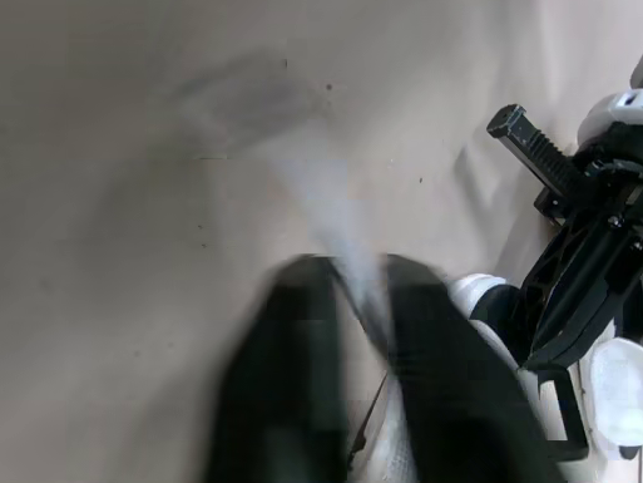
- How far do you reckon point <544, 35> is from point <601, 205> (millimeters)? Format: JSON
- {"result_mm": 124}
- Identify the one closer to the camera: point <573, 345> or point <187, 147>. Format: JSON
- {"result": "point <187, 147>"}
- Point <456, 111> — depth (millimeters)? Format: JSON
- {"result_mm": 188}
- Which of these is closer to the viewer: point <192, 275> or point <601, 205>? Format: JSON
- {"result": "point <192, 275>"}
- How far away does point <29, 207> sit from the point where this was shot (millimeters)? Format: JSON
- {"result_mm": 74}
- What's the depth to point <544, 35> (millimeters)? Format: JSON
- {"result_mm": 256}
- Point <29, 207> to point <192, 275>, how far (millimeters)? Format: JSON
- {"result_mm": 33}
